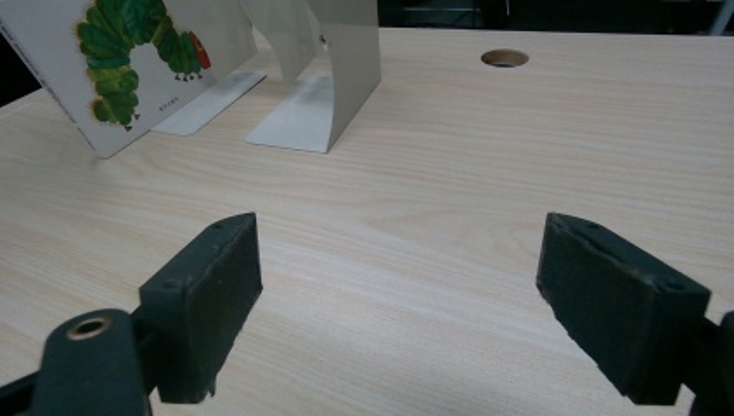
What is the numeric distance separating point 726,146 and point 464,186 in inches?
7.37

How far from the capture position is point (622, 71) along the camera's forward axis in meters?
0.354

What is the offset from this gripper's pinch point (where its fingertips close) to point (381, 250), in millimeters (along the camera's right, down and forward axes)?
(1, 17, 113)

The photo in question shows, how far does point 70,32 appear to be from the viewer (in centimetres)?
28.7

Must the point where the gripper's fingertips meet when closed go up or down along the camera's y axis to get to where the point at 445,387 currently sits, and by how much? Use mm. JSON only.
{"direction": "down", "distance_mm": 70}

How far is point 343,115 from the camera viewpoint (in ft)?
1.054

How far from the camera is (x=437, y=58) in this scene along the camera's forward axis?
0.417 meters

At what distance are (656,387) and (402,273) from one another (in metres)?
0.147

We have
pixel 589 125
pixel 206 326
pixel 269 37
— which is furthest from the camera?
pixel 269 37

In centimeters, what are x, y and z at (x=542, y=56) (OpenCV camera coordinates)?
(18.7, -16.1, 39.5)

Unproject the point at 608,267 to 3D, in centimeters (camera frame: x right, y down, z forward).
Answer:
(4.8, 1.2, 7.4)

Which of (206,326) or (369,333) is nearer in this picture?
(206,326)

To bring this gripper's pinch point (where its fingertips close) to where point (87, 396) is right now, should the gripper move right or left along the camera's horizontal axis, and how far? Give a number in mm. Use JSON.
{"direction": "left", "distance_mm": 44}

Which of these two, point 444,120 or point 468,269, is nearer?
point 468,269

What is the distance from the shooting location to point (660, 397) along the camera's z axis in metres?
0.068

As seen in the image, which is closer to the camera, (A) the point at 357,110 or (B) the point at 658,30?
(A) the point at 357,110

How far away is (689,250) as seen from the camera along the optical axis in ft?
0.666

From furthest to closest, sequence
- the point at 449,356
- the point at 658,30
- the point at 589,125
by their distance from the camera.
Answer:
the point at 658,30 > the point at 589,125 > the point at 449,356

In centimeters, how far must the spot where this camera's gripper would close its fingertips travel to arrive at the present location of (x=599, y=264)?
5.3

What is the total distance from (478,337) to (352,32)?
0.250 metres

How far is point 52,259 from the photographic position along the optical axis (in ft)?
0.822

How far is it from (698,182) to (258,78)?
0.401 m

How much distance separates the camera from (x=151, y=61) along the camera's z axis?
0.349 metres

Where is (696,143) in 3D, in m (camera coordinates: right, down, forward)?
(0.239, -0.048, 0.269)

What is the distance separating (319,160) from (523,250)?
6.49 inches

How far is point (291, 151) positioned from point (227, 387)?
0.623 feet

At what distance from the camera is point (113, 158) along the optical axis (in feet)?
1.100
